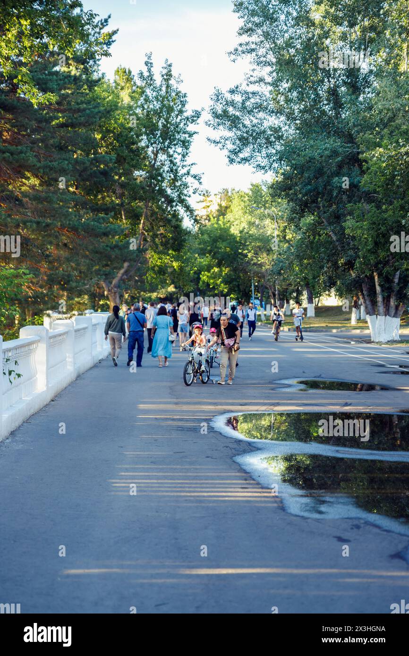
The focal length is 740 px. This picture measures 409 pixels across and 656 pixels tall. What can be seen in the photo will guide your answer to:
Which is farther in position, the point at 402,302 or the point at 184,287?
the point at 184,287

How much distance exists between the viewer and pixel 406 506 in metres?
6.34

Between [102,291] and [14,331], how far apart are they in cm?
4985

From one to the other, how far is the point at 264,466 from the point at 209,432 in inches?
94.2

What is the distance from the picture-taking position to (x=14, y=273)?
1191 cm

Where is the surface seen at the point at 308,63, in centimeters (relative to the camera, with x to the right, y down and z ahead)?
(512, -1300, 3653)

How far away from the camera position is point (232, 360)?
1709cm

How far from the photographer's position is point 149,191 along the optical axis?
52.2 metres

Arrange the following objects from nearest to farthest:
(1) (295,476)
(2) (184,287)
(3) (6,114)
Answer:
(1) (295,476)
(3) (6,114)
(2) (184,287)

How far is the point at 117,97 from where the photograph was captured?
54.6 m

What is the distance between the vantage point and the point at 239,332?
671 inches

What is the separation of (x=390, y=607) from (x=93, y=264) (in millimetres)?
32213

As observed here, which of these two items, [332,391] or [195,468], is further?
[332,391]

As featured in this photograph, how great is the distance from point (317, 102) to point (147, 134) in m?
18.6

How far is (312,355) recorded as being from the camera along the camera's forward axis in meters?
26.5

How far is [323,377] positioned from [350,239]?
20.2m

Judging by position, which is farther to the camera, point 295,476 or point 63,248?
point 63,248

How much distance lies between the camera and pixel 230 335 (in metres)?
16.8

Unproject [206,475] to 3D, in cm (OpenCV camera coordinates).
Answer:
(2, 153, 774)

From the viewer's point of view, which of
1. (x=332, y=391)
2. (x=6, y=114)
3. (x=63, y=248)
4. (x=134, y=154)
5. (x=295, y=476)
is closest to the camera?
(x=295, y=476)

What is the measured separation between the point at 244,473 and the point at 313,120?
105 ft

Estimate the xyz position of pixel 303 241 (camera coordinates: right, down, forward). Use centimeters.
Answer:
(530, -462, 3959)

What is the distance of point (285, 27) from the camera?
39.1m
